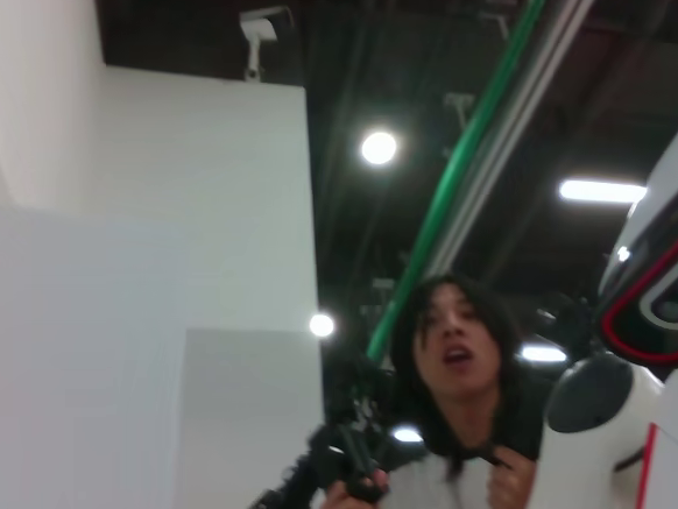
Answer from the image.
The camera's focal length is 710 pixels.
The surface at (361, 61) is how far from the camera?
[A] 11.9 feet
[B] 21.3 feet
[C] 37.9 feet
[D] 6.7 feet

[A] 11.9 feet

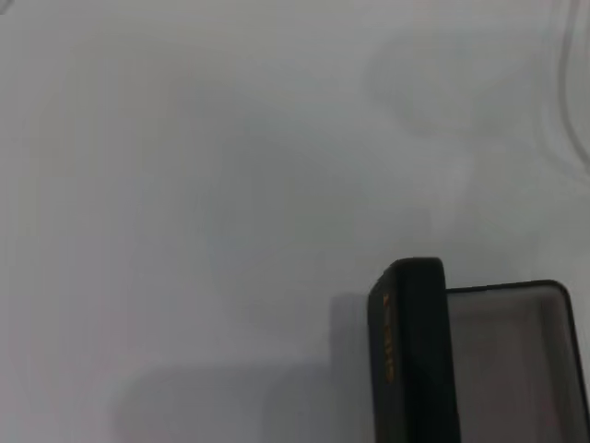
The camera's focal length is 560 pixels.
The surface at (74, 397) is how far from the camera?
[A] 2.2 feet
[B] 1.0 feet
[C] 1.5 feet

[C] 1.5 feet

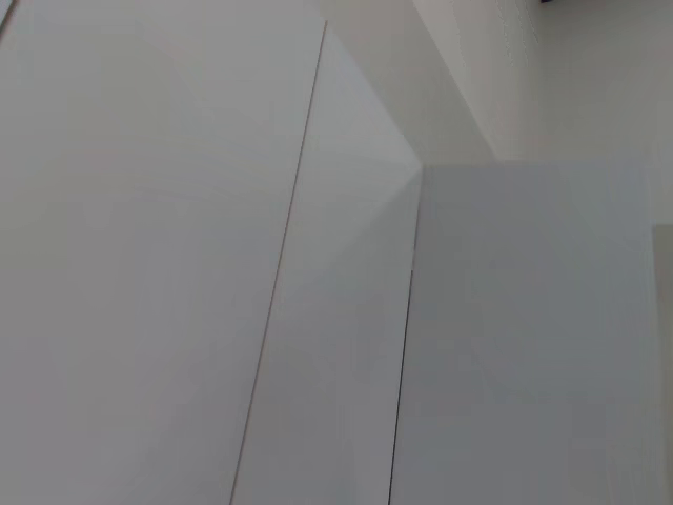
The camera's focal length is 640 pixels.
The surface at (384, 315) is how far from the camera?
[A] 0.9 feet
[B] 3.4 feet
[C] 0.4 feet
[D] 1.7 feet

[B] 3.4 feet

